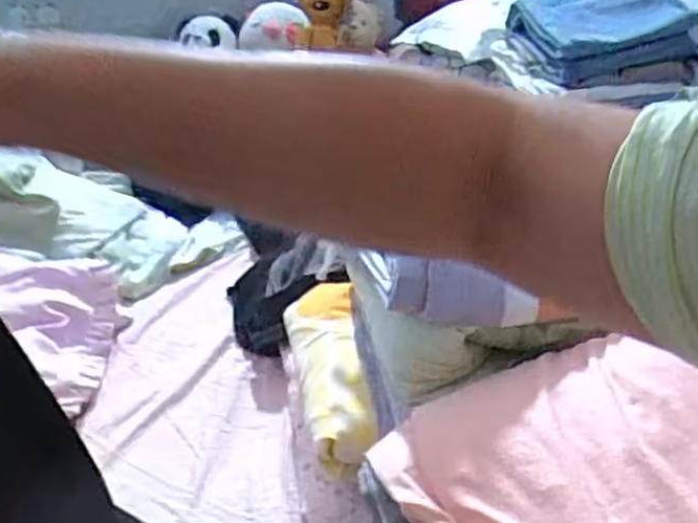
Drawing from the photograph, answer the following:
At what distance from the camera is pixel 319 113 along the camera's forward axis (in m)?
0.30

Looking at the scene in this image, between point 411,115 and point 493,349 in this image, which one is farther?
point 493,349

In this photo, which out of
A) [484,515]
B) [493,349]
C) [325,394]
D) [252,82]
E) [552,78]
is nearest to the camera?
[252,82]

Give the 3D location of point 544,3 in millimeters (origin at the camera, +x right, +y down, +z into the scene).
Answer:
(333, -440, 1224)

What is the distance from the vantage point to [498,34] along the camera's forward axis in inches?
52.61

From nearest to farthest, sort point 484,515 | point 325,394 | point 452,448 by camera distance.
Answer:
point 484,515, point 452,448, point 325,394

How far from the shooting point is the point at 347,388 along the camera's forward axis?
0.70 m

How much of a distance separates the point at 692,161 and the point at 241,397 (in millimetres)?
760

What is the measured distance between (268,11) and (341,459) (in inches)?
50.61

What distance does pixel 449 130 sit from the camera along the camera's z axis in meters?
0.32

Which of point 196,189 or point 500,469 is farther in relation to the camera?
point 500,469

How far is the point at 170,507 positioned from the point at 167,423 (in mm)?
129

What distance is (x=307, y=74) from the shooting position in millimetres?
298

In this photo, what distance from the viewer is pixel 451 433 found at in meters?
0.56

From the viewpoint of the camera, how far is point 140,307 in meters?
1.10

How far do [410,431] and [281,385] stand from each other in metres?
0.39

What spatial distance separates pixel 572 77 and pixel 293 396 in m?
0.71

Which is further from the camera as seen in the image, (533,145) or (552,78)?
(552,78)

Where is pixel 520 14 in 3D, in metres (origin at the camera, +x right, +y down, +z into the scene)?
(0.297, -0.429, 1.249)

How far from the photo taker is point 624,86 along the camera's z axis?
3.871 ft

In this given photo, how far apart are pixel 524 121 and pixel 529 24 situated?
104.1cm

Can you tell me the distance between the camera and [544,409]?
0.54m

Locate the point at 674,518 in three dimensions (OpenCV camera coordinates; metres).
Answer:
(0.206, 0.163, 0.457)
